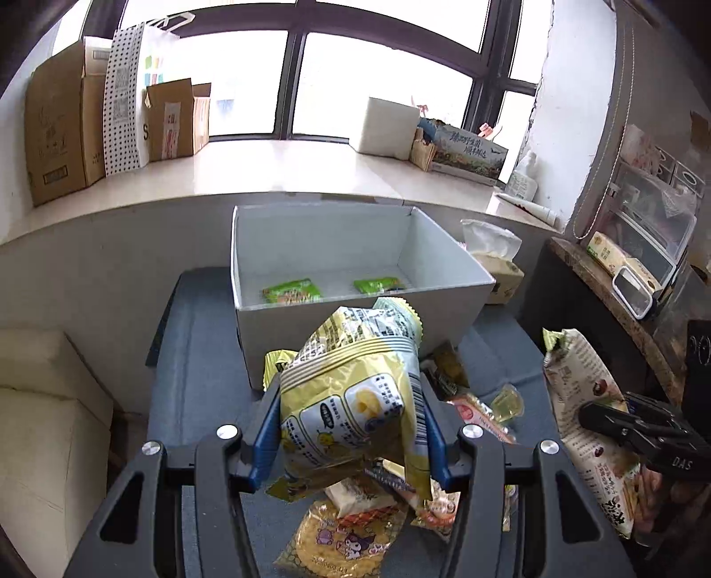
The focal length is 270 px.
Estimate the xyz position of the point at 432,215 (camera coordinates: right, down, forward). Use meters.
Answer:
(0.150, -0.169, 0.466)

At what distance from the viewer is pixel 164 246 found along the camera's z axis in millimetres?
360

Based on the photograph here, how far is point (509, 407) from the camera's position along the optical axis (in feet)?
0.91

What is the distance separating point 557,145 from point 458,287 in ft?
2.44

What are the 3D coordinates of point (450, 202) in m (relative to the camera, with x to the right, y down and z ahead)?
(0.196, -0.206, 0.484)

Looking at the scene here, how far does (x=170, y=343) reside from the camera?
296mm

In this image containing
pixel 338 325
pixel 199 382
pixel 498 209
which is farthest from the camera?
pixel 498 209

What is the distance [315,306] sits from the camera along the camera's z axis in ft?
0.72

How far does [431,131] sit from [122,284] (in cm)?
84.1

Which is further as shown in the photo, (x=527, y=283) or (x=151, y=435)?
(x=527, y=283)

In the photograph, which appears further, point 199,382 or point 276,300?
point 276,300

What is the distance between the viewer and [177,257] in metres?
0.38

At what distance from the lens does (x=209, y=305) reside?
1.168ft

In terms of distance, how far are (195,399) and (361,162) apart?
0.61m

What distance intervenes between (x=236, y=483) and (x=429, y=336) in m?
0.29

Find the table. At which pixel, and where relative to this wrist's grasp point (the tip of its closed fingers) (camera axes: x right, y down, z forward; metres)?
(196, 391), offset (-0.170, 0.058, 0.126)

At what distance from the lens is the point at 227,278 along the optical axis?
0.41 m

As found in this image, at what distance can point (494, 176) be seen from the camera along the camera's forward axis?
766 mm
